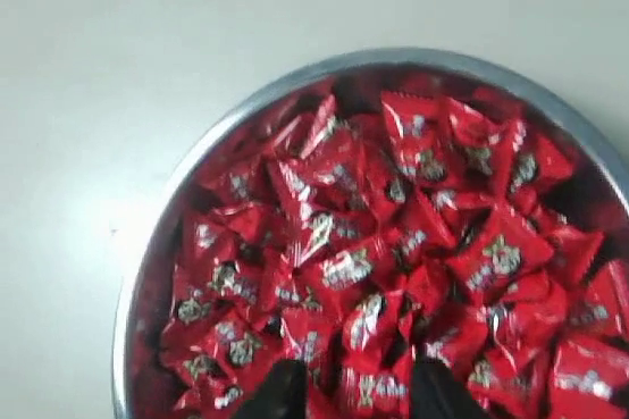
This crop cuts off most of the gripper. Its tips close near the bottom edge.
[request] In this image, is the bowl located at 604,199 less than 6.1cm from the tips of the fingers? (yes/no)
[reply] no
